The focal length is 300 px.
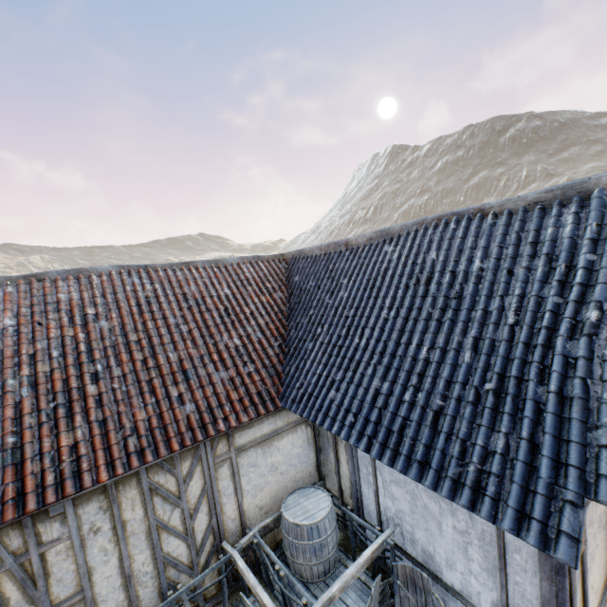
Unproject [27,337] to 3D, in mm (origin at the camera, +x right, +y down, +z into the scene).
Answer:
(-4653, 569, 5125)

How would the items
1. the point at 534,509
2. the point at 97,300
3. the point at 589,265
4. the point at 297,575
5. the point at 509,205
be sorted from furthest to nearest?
1. the point at 97,300
2. the point at 297,575
3. the point at 509,205
4. the point at 589,265
5. the point at 534,509

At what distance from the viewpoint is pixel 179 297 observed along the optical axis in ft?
22.2

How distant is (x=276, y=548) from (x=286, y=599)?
1139mm

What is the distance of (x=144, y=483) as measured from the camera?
452cm

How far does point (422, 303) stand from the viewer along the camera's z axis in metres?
4.62

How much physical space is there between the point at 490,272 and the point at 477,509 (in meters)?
2.75

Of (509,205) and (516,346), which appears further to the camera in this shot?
(509,205)

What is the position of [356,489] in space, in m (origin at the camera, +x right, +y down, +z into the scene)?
(0.99, 3.51, 5.72)

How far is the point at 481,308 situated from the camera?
3.86m

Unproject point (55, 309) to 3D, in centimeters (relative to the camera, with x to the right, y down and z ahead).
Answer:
(-461, 11, 564)

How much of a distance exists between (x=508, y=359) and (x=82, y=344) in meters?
6.43

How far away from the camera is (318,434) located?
6.47 m

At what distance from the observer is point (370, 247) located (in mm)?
6387

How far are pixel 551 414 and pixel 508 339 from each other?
0.90 m

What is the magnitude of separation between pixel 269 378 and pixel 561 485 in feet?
14.9

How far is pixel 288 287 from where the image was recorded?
8109 mm

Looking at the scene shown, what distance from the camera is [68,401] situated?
15.3ft

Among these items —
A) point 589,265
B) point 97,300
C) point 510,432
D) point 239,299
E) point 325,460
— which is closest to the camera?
point 510,432

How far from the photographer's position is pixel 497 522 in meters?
2.73

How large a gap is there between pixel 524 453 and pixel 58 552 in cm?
569

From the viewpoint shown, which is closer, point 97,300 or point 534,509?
point 534,509

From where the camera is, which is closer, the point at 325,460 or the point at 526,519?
the point at 526,519
